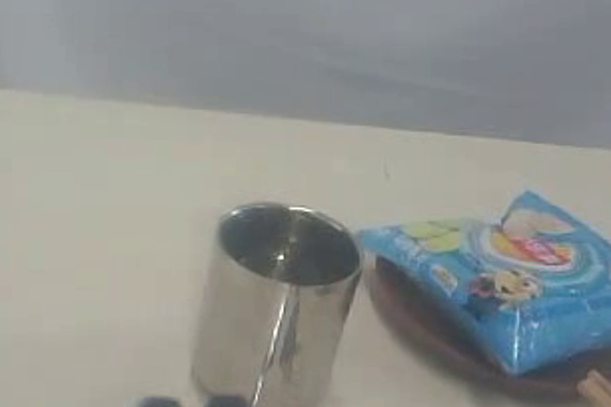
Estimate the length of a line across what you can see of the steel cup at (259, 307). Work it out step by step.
True span ≈ 6.6 cm
Opposite edges: (202, 295), (344, 326)
Apparent span = √((344 − 202)² + (326 − 295)²) = 145 px
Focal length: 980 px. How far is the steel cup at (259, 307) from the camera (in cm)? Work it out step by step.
Depth = focal length × true span / apparent span = 980 × 6.6 / 145 = 44.6 cm
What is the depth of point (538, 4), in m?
1.109
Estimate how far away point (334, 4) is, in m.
1.090
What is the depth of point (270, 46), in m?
1.112
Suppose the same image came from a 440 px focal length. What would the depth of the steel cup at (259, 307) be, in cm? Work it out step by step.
Depth = focal length × true span / apparent span = 440 × 6.6 / 145 = 20.0 cm
